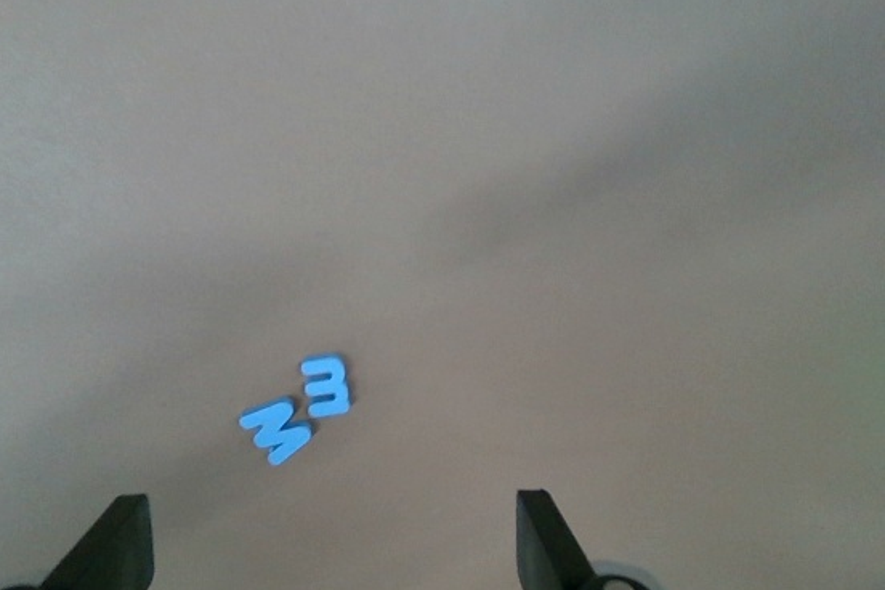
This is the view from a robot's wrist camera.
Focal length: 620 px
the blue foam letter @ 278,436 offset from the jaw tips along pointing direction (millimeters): 193
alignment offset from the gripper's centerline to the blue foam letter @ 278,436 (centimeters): left by 4; down by 6
